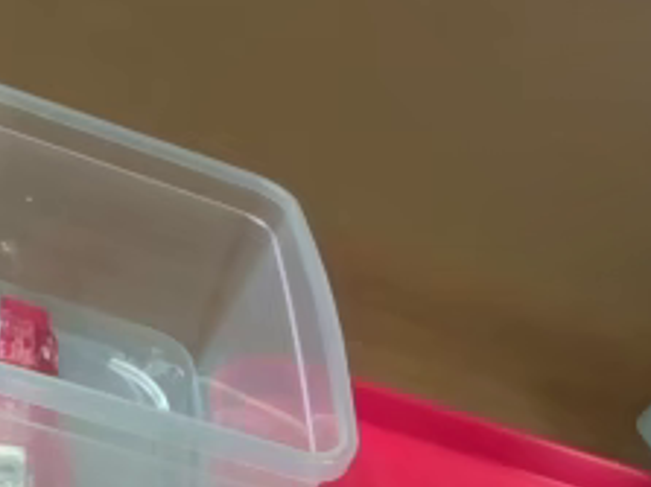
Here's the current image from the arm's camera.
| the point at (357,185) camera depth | 64.9 cm |
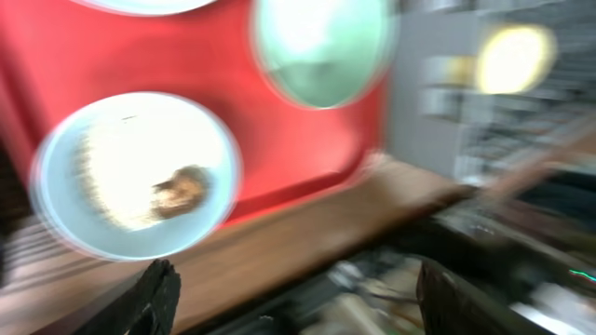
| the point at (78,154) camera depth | 20.5 cm |
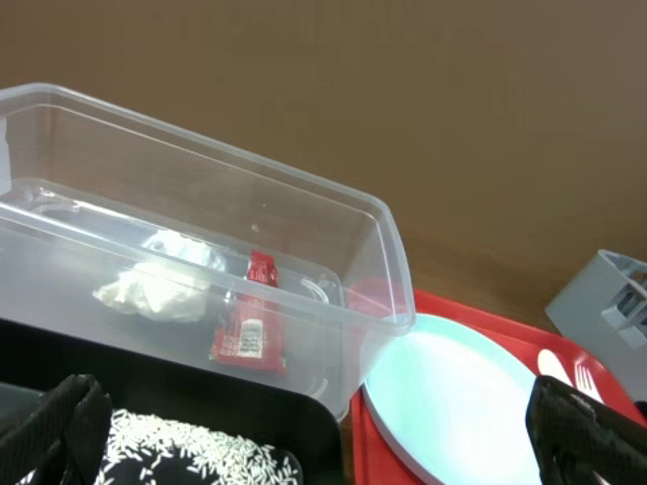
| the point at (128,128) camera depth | 36.8 cm |
